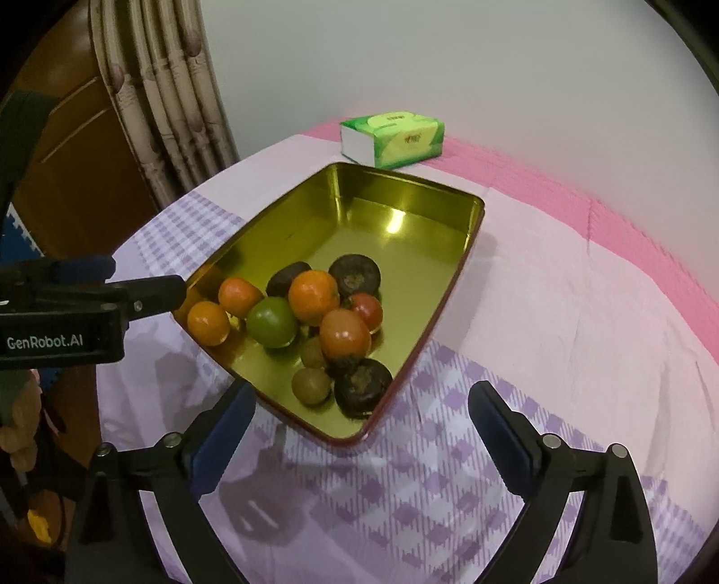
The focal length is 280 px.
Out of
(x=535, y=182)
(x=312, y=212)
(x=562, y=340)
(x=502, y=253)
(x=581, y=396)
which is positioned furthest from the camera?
(x=535, y=182)

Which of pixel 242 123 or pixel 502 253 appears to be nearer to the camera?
pixel 502 253

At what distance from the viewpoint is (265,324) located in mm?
182

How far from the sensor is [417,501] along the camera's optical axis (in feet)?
0.428

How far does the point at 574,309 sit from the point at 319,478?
25.1cm

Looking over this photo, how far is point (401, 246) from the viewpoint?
0.255 meters

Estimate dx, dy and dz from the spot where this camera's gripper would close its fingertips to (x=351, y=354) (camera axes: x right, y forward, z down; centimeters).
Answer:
(-0.7, 2.7, -0.8)

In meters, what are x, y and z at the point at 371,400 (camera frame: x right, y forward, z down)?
(0.006, 0.152, 0.055)

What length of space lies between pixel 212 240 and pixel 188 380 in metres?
0.175

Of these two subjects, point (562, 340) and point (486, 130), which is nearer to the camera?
point (562, 340)

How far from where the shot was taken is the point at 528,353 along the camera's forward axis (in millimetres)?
182

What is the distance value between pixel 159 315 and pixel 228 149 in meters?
1.037

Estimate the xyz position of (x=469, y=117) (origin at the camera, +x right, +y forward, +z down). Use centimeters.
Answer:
(19.1, 38.1, -33.0)

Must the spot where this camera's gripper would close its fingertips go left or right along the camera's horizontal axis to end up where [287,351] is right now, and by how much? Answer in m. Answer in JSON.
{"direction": "left", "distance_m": 0.056}

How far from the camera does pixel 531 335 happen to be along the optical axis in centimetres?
19.1

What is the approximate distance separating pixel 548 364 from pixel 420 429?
113 millimetres

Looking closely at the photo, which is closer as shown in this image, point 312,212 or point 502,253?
point 502,253

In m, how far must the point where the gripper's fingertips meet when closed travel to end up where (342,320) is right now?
0.043

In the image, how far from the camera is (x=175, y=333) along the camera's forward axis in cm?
21.5

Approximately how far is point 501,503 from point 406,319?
15.1cm

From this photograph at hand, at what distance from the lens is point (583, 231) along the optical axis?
265 millimetres

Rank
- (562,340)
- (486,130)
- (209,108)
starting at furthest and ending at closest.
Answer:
(209,108), (486,130), (562,340)

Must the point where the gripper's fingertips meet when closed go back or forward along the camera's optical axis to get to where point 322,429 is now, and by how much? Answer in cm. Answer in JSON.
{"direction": "forward", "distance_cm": 3.4}

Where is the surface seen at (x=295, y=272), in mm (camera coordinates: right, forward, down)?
(-50, 206, -24)

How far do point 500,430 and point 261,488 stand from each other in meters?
0.147

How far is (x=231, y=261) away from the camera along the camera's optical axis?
218 millimetres

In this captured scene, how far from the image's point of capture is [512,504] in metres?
0.120
